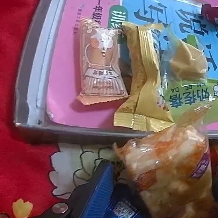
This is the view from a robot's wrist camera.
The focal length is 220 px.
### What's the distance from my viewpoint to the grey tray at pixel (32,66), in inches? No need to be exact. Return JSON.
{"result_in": 6}

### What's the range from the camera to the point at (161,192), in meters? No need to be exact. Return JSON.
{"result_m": 0.11}

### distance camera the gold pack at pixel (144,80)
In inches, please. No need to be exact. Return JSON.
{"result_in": 6}

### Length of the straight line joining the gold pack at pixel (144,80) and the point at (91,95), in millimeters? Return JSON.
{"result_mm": 40}

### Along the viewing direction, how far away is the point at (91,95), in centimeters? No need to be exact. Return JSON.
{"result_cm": 16}

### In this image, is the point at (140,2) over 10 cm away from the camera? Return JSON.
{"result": true}

